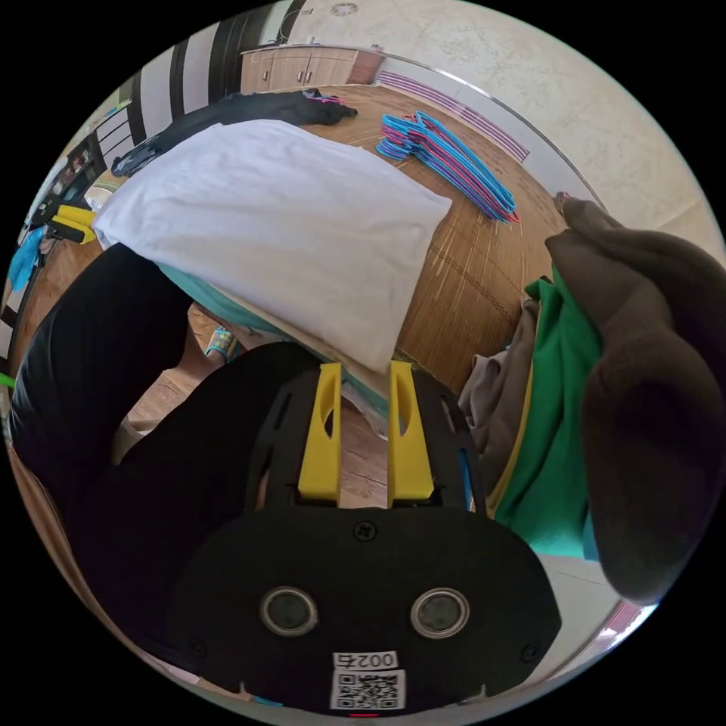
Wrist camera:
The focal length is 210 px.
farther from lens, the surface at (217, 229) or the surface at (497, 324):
surface at (497, 324)
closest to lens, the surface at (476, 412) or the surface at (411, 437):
surface at (411, 437)
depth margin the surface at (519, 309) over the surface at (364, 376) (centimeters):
12.0
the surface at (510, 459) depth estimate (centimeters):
11.3
